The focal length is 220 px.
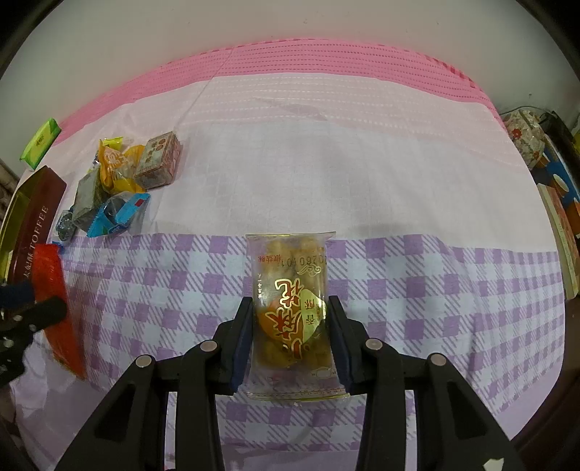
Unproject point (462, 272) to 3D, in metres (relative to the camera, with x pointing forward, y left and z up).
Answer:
(0.118, -0.119, -0.018)

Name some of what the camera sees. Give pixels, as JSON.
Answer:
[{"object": "red packet", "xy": [49, 270]}, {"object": "tin", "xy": [34, 221]}]

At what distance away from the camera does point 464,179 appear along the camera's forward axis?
151 millimetres

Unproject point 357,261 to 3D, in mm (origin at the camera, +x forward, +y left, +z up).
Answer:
(129, -41, -9)

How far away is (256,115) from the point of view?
0.618 feet

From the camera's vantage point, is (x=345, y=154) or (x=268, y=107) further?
(x=268, y=107)

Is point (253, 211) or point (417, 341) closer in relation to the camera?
point (417, 341)

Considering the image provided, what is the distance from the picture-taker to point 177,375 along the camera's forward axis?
65mm

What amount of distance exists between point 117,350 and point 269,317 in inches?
4.79

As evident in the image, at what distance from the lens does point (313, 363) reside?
9.7 cm

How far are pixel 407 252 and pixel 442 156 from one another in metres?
0.116

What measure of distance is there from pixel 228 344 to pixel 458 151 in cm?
25.3

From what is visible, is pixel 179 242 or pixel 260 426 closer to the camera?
pixel 260 426

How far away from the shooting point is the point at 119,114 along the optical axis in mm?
237

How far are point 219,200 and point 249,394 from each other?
0.126 metres

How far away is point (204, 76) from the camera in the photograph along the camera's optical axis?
241mm

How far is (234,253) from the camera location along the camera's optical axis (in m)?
0.136

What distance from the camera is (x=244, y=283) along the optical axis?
0.420ft
